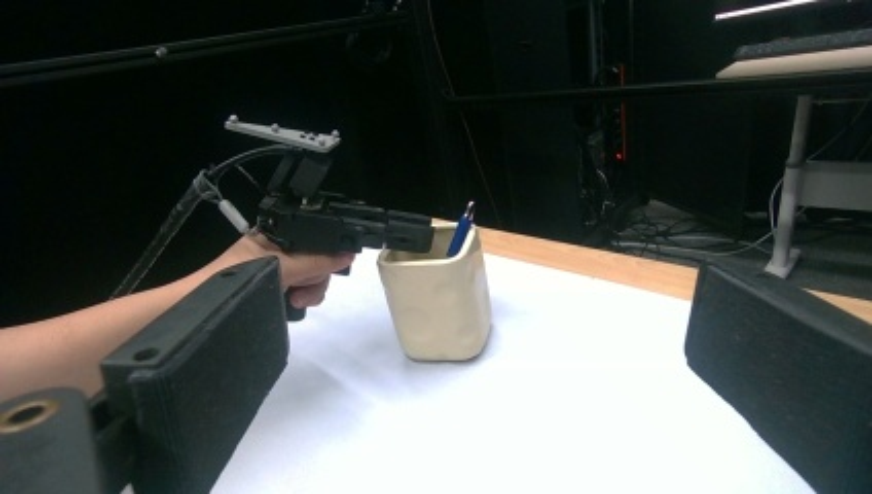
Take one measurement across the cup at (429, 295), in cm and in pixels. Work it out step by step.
Physical span ~ 8.8 cm
Endpoints: (388, 302), (486, 286)
Span in pixels = sqrt((486 - 388)**2 + (302 - 286)**2) = 99 px
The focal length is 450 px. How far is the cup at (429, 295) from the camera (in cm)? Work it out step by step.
Distance from the camera = focal length * physical span / span in pixels = 450 * 8.8 / 99 = 40.0 cm
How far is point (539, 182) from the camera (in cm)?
163.3
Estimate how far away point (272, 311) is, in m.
0.088
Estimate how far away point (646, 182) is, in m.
2.008
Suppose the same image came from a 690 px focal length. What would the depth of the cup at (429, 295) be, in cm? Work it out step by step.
Distance from the camera = focal length * physical span / span in pixels = 690 * 8.8 / 99 = 61.3 cm
